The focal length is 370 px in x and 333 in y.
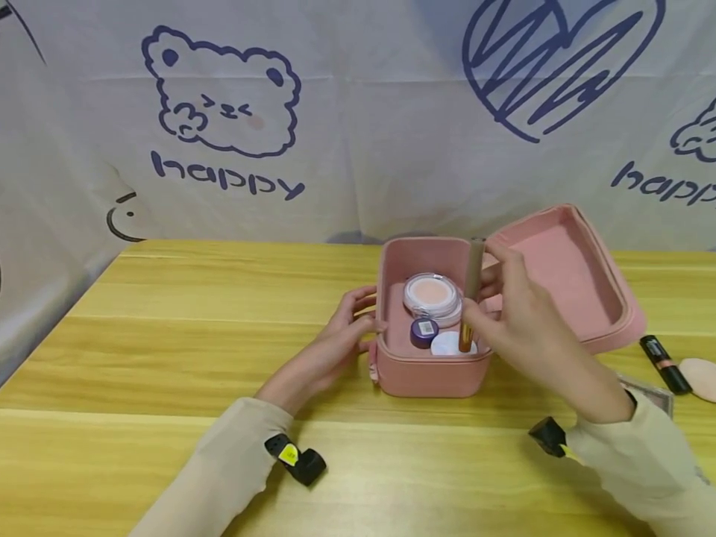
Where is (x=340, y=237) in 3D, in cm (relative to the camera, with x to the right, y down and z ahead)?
(-2.8, -5.7, 62.9)

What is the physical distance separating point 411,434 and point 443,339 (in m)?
0.12

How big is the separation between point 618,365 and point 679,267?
24.4cm

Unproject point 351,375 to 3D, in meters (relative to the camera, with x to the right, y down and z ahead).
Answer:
(-0.007, 0.143, 0.455)

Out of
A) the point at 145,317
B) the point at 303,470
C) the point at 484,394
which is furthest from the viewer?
the point at 145,317

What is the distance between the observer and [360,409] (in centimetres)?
42.0

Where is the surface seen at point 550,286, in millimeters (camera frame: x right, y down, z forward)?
(210, 22, 394)

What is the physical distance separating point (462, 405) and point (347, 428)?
0.425ft

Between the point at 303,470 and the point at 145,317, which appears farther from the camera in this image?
the point at 145,317

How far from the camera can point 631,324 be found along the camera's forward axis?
0.952ft

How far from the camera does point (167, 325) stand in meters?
0.53

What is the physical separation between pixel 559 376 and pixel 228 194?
1.673 feet

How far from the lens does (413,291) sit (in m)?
0.50

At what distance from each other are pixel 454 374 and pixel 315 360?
141 mm

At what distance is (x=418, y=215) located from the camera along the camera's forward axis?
564 millimetres

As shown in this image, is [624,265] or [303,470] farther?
[624,265]

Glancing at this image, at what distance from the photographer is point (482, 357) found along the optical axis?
0.35m

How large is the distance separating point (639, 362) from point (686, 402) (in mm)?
65

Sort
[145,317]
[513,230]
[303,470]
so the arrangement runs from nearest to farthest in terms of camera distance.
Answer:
1. [303,470]
2. [513,230]
3. [145,317]

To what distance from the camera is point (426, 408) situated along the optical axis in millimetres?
413

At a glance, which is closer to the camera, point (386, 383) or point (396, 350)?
point (386, 383)

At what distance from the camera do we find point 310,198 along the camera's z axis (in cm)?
56.5

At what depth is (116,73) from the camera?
1.441 feet
